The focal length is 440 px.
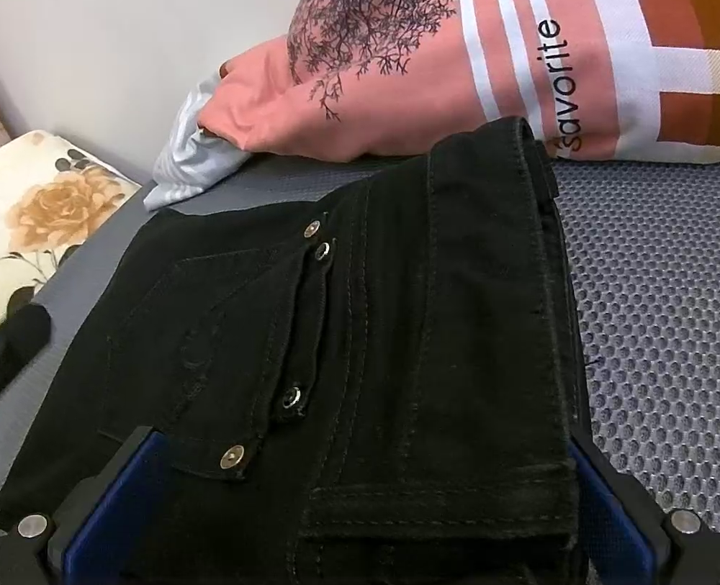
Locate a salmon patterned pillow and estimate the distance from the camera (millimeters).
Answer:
(610, 50), 167 millimeters

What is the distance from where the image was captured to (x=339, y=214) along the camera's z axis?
0.185m

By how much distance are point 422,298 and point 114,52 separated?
64.9 centimetres

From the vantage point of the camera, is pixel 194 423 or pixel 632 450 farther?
pixel 194 423

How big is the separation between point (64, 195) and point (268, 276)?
21.20 inches

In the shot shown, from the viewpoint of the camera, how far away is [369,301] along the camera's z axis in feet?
0.466

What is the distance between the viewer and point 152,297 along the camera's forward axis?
0.739ft

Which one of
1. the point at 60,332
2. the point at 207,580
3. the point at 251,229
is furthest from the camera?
the point at 60,332

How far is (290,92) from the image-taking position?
12.25 inches

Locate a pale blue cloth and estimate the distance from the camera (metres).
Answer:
[186, 157], 0.400 metres

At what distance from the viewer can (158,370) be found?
185 mm

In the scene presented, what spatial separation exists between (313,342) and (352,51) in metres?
0.228

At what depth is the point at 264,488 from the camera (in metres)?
0.115

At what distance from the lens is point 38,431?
0.183 metres

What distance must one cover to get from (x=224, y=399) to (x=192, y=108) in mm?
371

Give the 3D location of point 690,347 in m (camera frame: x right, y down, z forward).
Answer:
(0.124, 0.020, 0.131)

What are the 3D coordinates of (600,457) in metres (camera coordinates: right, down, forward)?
(0.052, 0.035, 0.080)

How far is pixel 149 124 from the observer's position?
23.41 inches

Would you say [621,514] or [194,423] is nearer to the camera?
[621,514]
